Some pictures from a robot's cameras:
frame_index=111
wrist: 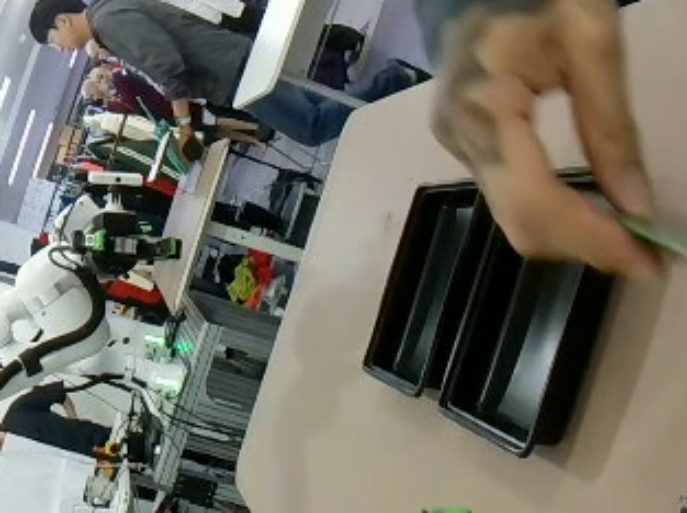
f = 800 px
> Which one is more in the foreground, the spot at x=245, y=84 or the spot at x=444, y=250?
The spot at x=444, y=250.
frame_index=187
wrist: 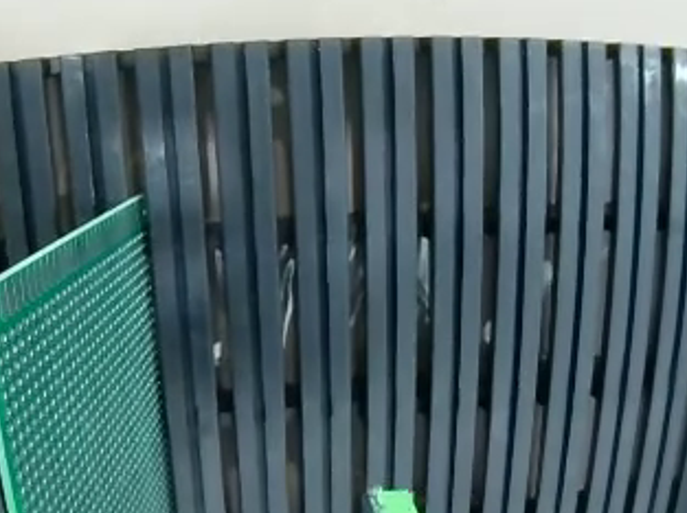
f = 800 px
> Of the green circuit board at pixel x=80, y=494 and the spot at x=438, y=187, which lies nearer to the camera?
The green circuit board at pixel x=80, y=494.
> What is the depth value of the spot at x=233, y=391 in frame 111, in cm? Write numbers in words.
Two hundred eighty-one centimetres.
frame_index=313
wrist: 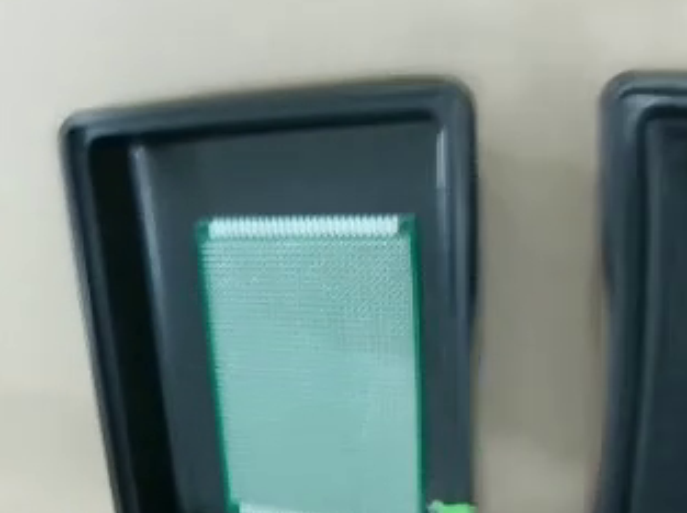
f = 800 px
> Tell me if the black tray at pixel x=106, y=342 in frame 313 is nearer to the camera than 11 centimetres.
No.
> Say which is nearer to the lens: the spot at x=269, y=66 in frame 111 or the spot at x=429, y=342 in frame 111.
The spot at x=429, y=342 in frame 111.
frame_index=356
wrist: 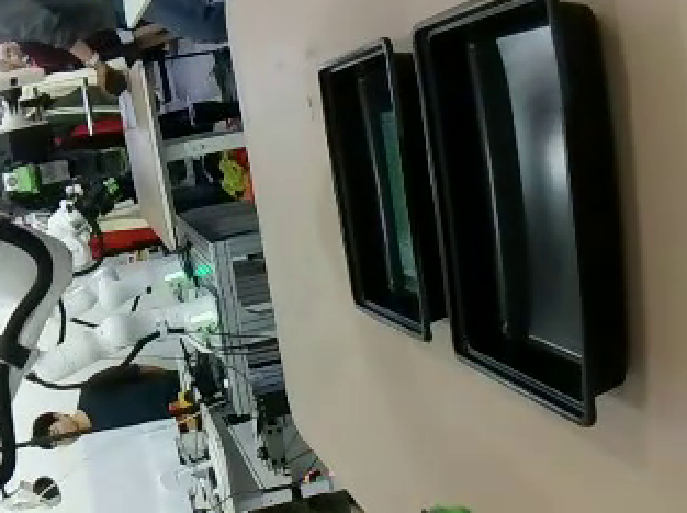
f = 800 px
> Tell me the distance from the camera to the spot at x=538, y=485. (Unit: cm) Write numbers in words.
Forty-four centimetres.
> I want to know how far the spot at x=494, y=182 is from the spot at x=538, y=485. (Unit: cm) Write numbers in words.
Eighteen centimetres.
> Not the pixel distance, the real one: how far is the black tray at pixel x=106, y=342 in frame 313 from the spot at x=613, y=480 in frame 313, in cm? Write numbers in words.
Seventeen centimetres.
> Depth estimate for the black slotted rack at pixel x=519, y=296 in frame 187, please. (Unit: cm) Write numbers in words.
Nineteen centimetres.
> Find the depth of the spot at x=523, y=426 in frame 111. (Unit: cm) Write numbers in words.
Fifty-three centimetres.
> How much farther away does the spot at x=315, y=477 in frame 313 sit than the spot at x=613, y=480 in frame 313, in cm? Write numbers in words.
Six centimetres.
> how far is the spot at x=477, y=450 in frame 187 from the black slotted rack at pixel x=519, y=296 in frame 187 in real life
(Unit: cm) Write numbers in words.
Four centimetres.
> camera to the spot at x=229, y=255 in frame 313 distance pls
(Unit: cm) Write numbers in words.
Twenty-eight centimetres.
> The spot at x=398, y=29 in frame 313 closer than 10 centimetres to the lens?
No.
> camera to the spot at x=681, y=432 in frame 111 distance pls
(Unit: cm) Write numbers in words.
Forty centimetres.
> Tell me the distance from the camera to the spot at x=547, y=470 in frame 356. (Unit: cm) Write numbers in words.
Forty-three centimetres.
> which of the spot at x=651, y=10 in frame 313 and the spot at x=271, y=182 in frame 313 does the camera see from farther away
The spot at x=271, y=182 in frame 313.
